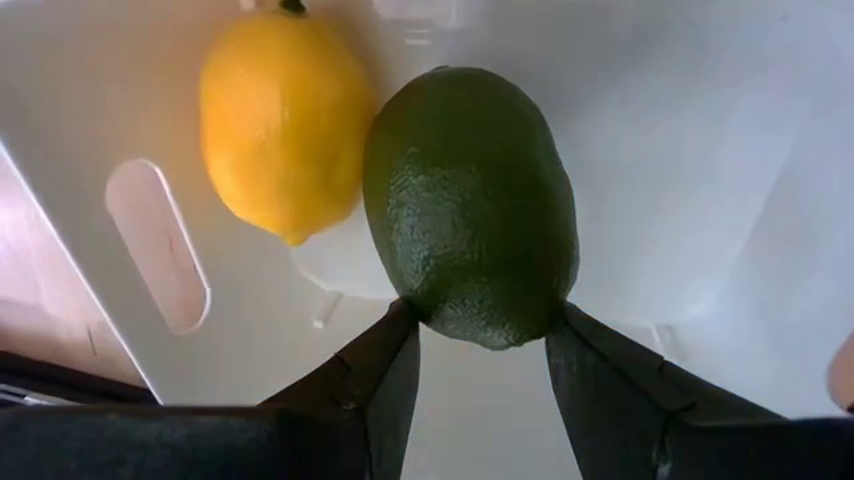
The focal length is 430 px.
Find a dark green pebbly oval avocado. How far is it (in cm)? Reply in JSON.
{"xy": [470, 206], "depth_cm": 8.4}
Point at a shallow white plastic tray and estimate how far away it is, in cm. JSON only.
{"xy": [691, 92], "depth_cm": 13.2}
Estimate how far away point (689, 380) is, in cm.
6.6
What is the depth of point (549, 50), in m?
0.132
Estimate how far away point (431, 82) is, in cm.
9.2
